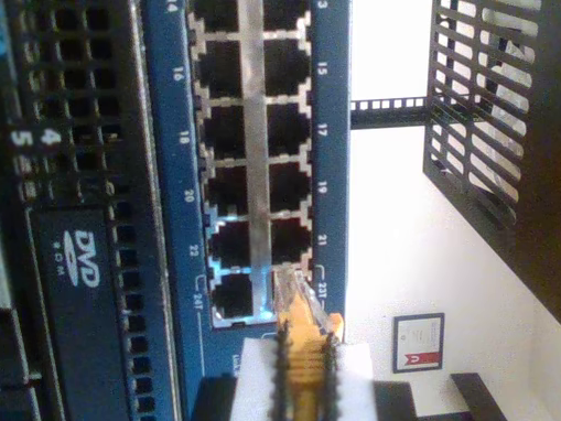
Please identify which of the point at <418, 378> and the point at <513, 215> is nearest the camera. point at <513, 215>
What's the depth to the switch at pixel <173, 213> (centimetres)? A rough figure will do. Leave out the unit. 16
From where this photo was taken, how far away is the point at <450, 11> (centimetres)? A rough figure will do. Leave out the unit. 53
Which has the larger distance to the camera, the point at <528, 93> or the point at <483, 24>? point at <483, 24>
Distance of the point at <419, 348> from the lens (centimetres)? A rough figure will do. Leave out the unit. 501
